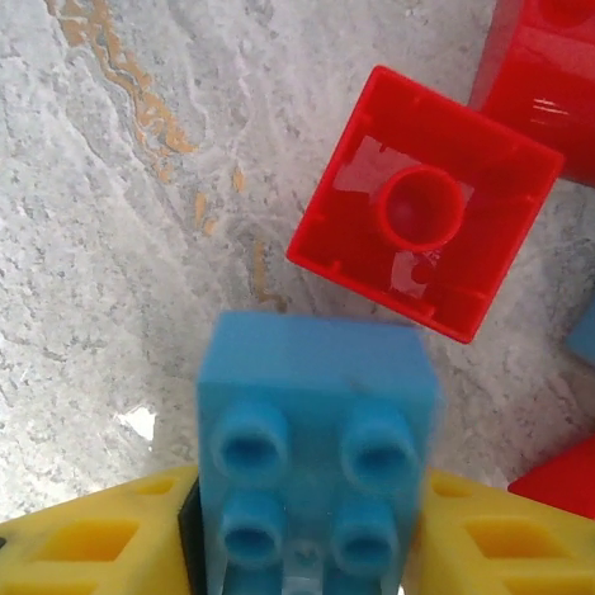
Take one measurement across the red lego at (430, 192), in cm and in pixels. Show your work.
Physical size ~ 3.1 cm
Edge pixels: (377, 301), (471, 110)
Size in the image = sqrt((471 - 377)**2 + (301 - 110)**2) = 213 px
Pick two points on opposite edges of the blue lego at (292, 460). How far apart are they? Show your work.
Physical size ~ 3.1 cm
Edge pixels: (199, 460), (425, 460)
Size in the image = 425 - 199 = 226 px
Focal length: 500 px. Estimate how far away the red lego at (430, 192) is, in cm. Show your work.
Distance from the camera = focal length * physical size / size in the image = 500 * 3.1 / 213 = 7.3 cm
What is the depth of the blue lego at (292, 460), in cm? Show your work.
Distance from the camera = focal length * physical size / size in the image = 500 * 3.1 / 226 = 6.9 cm
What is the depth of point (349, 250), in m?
0.085
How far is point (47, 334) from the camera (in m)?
0.102
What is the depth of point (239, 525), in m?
0.069
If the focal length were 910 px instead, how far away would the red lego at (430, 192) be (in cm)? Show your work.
Distance from the camera = focal length * physical size / size in the image = 910 * 3.1 / 213 = 13.2 cm
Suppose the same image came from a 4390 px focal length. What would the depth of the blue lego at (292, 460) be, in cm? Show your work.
Distance from the camera = focal length * physical size / size in the image = 4390 * 3.1 / 226 = 60.2 cm
